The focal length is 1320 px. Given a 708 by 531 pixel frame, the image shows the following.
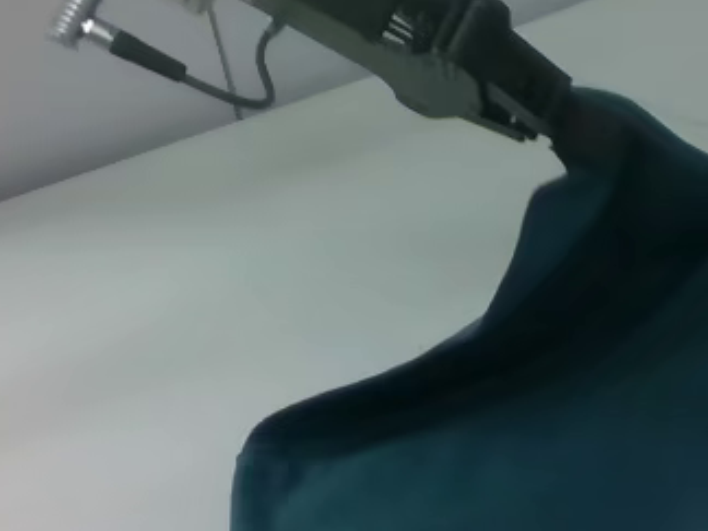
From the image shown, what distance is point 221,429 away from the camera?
0.555 meters

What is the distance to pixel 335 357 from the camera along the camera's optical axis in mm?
587

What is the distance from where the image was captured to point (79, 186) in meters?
0.847

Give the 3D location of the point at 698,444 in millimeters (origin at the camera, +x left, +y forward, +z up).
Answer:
(-122, 466, -64)

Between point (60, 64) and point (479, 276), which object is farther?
point (60, 64)

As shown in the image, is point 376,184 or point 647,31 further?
point 647,31

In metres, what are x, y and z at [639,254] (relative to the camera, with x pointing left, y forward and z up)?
(-0.121, 0.554, 0.005)

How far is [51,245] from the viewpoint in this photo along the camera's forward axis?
0.770 m

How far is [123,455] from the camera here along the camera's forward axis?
21.79 inches

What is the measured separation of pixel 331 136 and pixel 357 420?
1.134 ft

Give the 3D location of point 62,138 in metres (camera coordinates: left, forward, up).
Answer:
(0.188, 0.873, 0.082)

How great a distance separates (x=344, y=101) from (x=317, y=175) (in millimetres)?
123

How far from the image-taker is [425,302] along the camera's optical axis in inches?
24.10

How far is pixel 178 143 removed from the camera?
2.912ft

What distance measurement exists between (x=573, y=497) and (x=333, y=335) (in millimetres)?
175

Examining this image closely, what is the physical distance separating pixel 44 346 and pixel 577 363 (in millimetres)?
271

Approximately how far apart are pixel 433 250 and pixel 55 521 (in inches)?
9.05

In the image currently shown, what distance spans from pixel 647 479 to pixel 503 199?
262 millimetres

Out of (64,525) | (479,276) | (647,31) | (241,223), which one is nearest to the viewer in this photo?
(64,525)

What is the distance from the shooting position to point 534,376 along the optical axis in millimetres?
528

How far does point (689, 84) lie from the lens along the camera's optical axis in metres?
0.782

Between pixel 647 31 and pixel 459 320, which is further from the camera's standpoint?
pixel 647 31

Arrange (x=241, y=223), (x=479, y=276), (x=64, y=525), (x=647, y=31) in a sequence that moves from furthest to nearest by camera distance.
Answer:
(x=647, y=31), (x=241, y=223), (x=479, y=276), (x=64, y=525)
